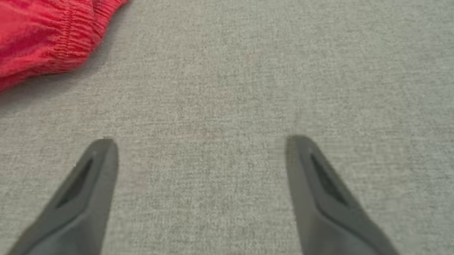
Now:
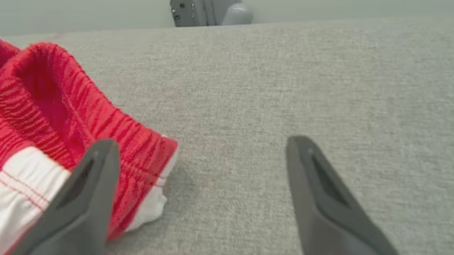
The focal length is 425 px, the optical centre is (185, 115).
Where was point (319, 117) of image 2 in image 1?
out of view
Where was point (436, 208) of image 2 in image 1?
[261, 18]
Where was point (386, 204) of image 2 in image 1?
[233, 20]
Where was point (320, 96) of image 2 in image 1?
out of view
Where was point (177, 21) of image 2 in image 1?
out of view
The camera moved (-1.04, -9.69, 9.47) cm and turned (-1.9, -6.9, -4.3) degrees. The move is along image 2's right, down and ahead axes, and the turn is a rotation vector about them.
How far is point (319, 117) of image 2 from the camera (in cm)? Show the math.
In image 1: out of view, so can't triangulate
Depth by eye ≈ 20.0 cm
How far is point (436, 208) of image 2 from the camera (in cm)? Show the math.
In image 1: (261, 18)
Lens distortion: small
Without the rotation = (261, 18) rotated by (1.9, 6.9, 4.3) degrees = (324, 8)
Parallax in y = 8 − 208 = -200 px
Pixels from centre = 8 − 115 = -107 px
Depth = (focal length × move down − pixels from centre × move ahead) / parallax = (425 × (-9.69) − (-107) × 9.47) / (-200) = (-4118.25 − (-1013.29)) / (-200) = -3104.96 / (-200) = 15.5 cm
